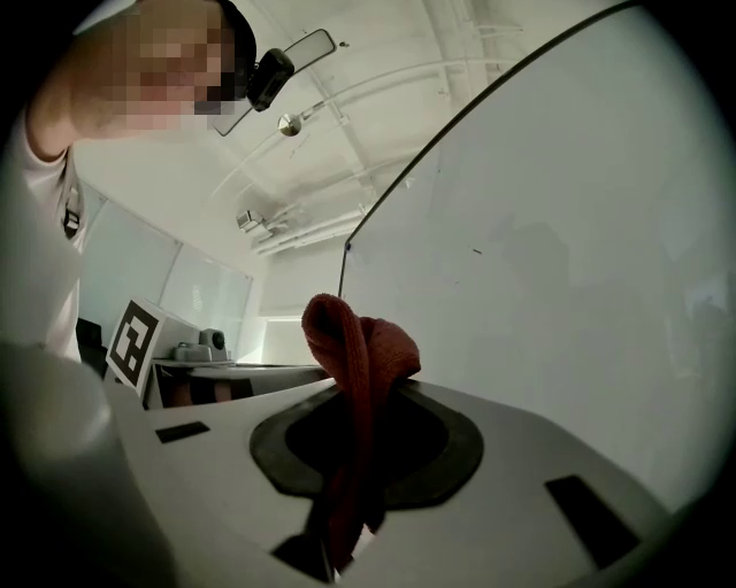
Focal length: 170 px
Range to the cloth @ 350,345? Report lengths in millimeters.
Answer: 89 mm.
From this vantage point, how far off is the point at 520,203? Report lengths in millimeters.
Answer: 132 mm.
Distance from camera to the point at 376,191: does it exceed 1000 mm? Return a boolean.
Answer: True
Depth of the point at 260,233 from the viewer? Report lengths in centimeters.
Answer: 250.3 cm.
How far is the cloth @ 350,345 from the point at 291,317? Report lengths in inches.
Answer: 100.0 in.
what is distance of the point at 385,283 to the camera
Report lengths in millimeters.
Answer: 329 mm.
